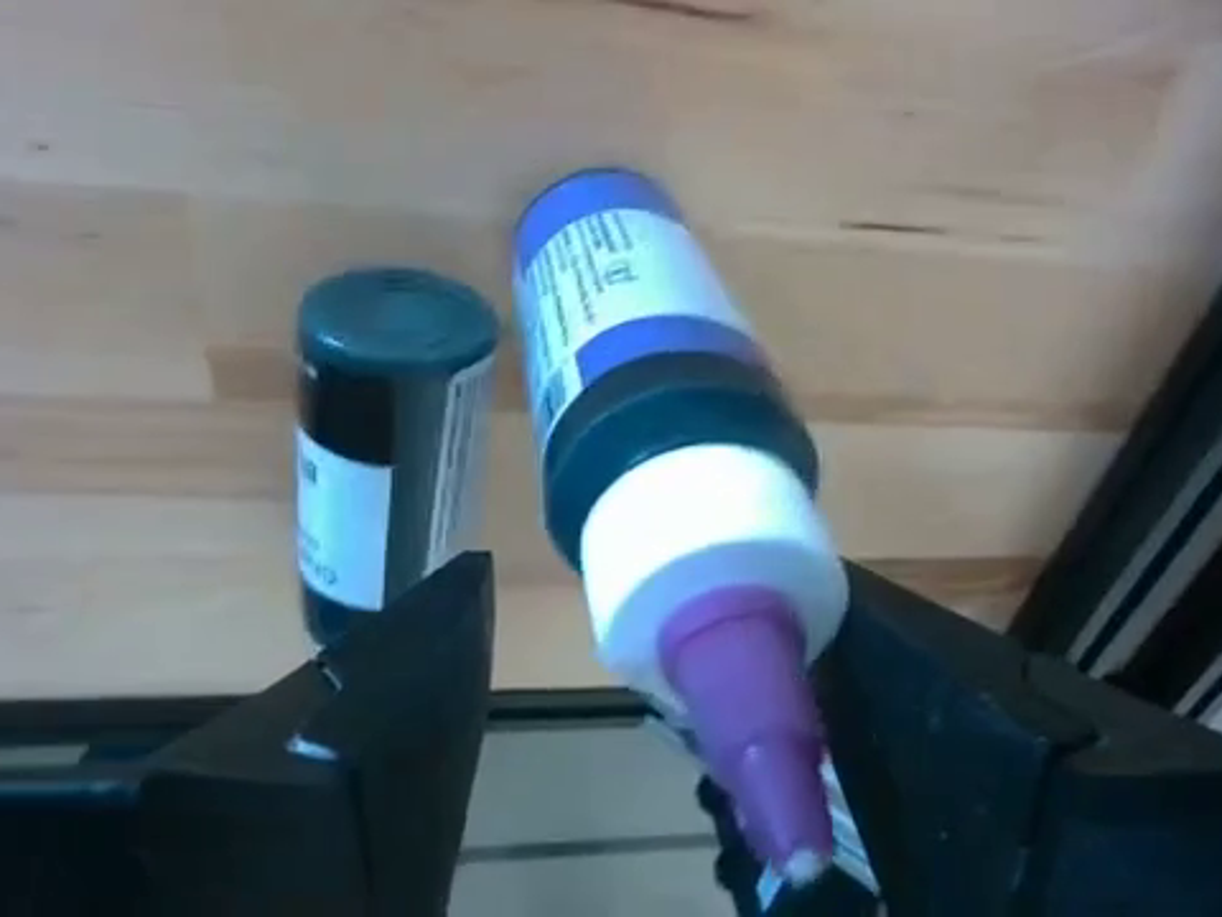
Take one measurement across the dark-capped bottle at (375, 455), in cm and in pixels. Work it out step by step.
True size ≈ 3.2 cm
Opposite edges: (296, 455), (482, 455)
Size in pixels = 482 - 296 = 186 px
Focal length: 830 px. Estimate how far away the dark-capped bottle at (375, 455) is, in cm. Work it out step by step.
Distance from the camera = focal length × true size / size in pixels = 830 × 3.2 / 186 = 14.3 cm
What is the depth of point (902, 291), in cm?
17.6
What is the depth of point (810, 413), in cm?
19.3
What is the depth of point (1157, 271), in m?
0.181
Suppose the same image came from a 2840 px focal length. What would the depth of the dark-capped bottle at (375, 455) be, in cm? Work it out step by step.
Distance from the camera = focal length × true size / size in pixels = 2840 × 3.2 / 186 = 48.9 cm
